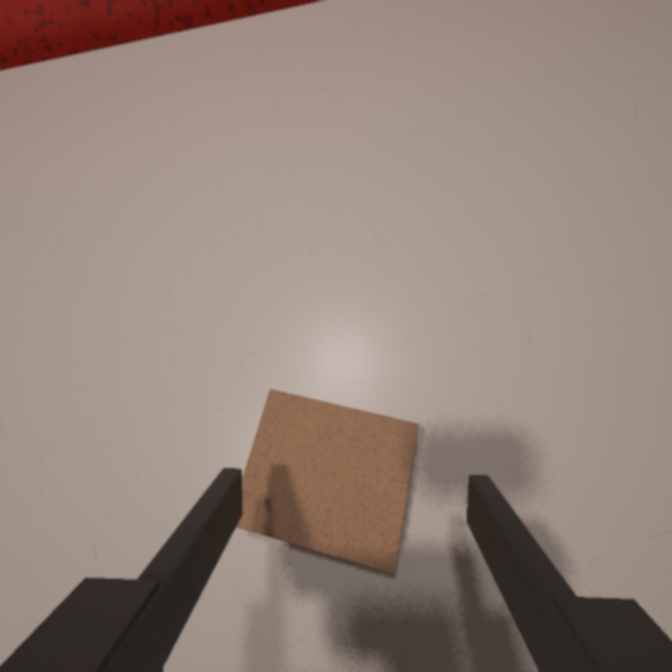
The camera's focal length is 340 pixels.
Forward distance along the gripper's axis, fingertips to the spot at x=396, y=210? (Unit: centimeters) 15.8
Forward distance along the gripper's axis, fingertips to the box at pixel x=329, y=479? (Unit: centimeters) 3.9
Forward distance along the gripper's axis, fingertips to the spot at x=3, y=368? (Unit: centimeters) 10.5
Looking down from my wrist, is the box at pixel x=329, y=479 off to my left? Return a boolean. True
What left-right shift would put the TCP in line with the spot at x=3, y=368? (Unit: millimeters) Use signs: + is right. -261
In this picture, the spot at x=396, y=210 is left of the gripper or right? right
